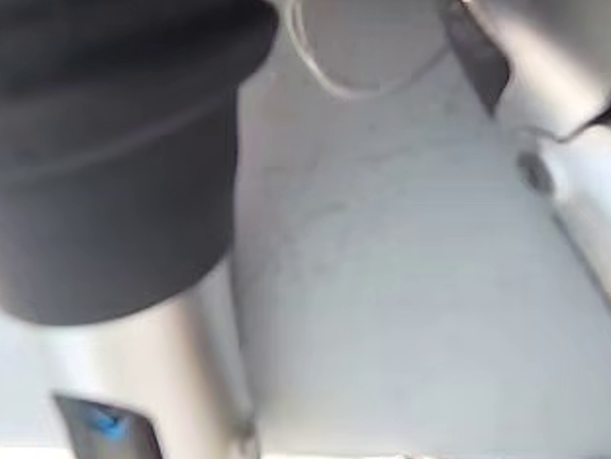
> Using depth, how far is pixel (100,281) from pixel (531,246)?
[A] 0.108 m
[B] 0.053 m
[B]
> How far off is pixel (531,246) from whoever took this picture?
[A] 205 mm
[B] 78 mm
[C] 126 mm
[B]
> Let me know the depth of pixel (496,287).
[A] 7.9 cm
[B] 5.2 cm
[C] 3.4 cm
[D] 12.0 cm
[A]
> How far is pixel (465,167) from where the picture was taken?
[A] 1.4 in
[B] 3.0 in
[B]
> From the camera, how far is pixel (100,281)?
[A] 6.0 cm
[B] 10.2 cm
[A]
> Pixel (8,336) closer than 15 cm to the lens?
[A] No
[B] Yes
[B]
